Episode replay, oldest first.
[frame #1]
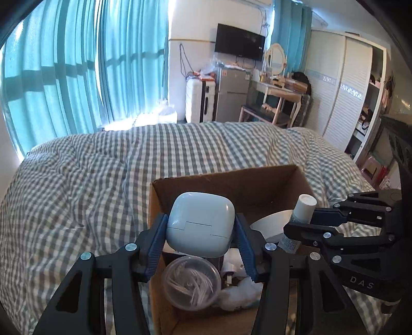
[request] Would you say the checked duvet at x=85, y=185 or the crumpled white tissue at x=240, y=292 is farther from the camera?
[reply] checked duvet
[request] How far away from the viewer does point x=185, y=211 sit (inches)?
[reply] 4.2
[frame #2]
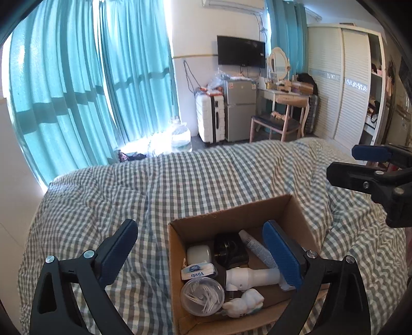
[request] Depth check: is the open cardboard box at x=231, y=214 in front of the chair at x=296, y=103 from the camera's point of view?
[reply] yes
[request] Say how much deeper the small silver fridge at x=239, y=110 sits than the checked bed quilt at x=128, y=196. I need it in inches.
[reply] 52.4
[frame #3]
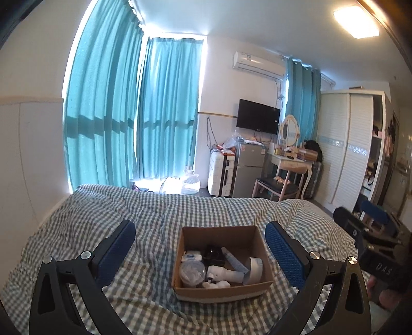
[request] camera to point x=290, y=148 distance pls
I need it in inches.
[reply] 88.9
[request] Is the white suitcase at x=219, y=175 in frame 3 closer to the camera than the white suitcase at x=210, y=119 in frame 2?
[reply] no
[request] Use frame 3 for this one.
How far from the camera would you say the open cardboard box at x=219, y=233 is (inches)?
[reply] 16.7
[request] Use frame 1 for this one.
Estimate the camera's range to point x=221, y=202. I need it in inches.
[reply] 4.4
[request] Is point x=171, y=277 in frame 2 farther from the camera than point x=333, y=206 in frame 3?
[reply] no
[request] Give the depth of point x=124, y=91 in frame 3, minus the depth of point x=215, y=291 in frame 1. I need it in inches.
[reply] 51.8
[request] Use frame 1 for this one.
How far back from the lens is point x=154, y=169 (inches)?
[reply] 13.1
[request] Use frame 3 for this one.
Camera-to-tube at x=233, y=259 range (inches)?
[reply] 16.0
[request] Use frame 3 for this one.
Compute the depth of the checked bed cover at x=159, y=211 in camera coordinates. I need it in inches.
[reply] 25.1
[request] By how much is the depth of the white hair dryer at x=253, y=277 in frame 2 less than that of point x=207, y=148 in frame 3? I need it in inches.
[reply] 84.4
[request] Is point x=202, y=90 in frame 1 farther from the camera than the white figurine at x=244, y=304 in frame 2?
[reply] yes
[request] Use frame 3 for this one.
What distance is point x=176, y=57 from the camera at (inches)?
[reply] 75.1
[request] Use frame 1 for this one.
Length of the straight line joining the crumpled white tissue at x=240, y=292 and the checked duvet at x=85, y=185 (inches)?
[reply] 14.1
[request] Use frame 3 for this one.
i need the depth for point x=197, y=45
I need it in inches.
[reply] 73.3
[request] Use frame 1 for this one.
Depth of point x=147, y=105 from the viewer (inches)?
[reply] 77.8
